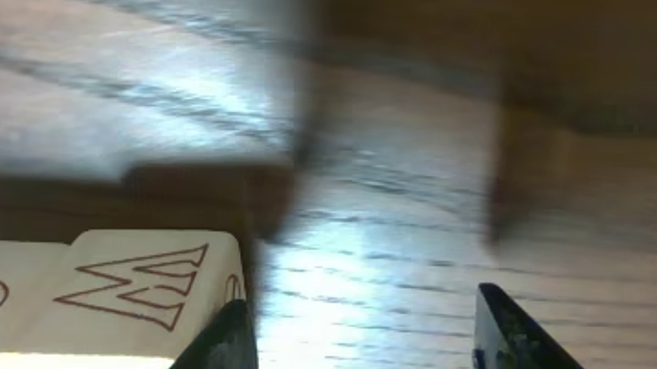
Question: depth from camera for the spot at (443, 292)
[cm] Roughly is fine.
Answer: ~11 cm

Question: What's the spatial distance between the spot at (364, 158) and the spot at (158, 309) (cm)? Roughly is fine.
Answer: ~4 cm

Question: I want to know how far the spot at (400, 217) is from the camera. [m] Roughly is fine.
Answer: ~0.10 m

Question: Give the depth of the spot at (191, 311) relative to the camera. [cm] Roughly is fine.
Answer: ~9 cm

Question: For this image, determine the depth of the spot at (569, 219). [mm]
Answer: ~102 mm

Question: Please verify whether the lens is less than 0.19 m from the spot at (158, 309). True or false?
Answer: true

